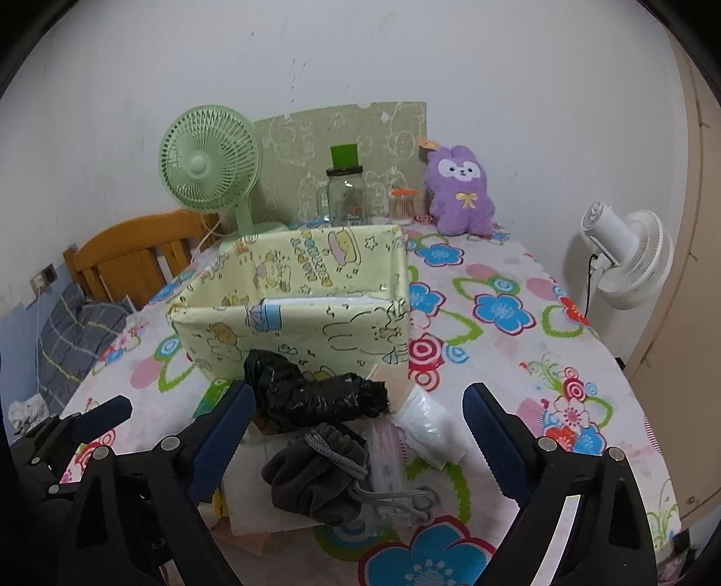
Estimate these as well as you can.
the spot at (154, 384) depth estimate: 25.4 cm
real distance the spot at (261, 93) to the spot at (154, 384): 64.4 cm
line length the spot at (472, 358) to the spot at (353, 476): 17.1 cm
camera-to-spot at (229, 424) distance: 8.5 cm
